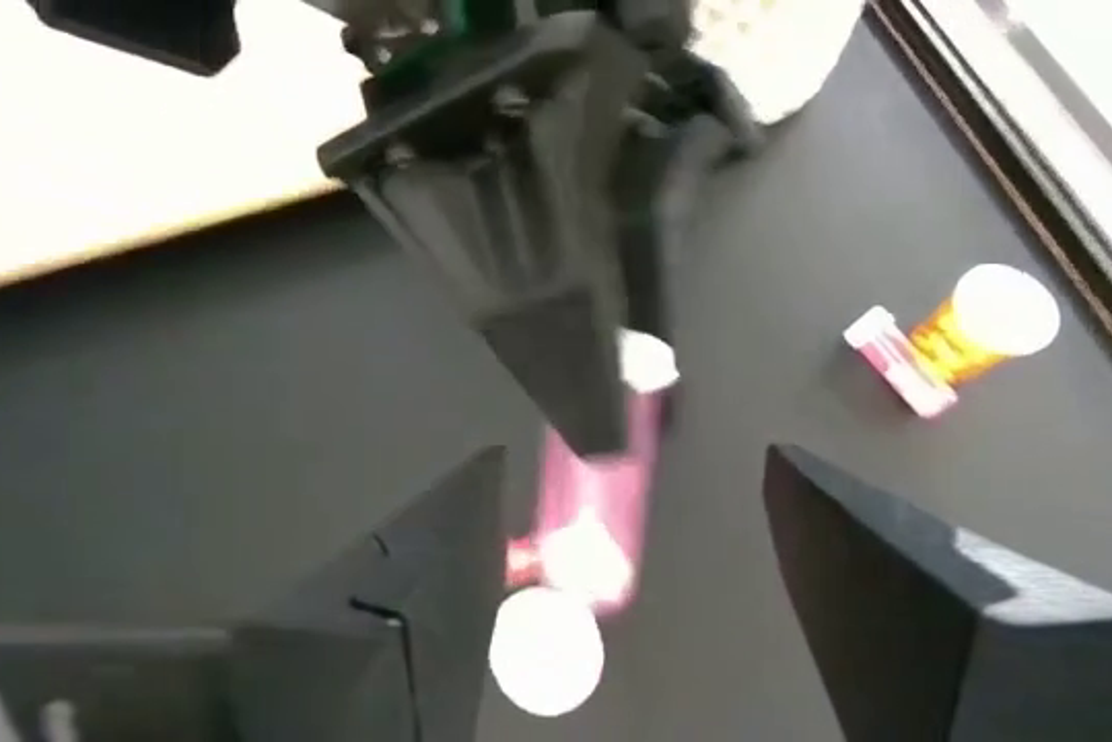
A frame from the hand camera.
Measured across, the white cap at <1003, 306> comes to five centimetres.
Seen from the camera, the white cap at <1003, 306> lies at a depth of thirty-four centimetres.
